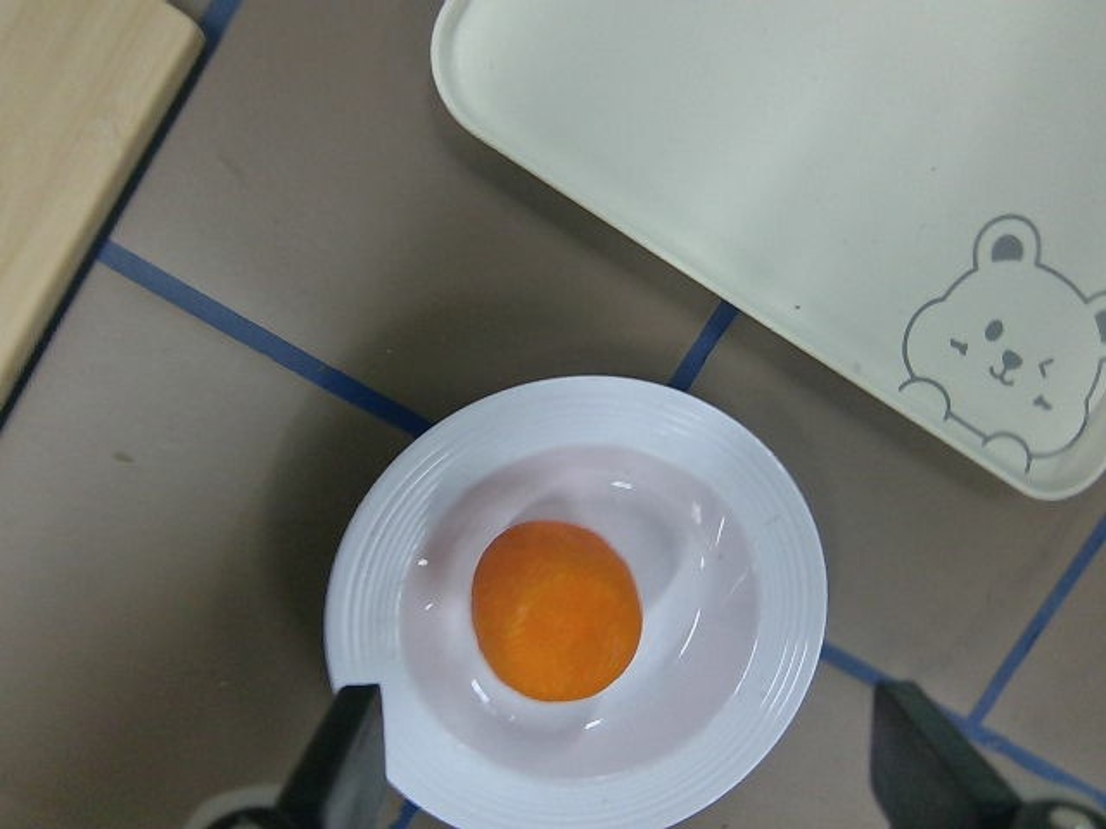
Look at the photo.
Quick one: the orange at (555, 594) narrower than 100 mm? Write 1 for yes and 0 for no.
1
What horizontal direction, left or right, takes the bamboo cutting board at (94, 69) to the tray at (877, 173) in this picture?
right
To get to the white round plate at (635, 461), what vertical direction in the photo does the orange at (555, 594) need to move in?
up
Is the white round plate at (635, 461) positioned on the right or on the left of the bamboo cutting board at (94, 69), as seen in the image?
right
